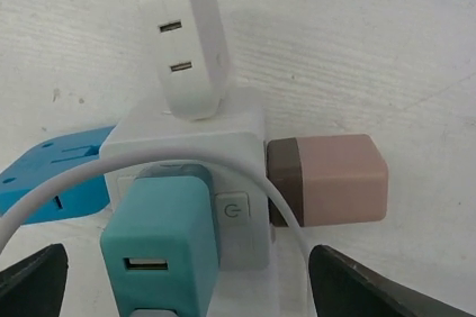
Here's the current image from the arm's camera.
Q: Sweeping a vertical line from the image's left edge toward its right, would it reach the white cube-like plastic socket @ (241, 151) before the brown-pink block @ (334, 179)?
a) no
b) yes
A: b
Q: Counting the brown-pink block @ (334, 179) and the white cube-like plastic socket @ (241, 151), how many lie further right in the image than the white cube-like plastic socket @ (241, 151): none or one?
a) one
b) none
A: a
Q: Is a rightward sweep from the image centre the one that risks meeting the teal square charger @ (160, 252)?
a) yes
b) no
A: b
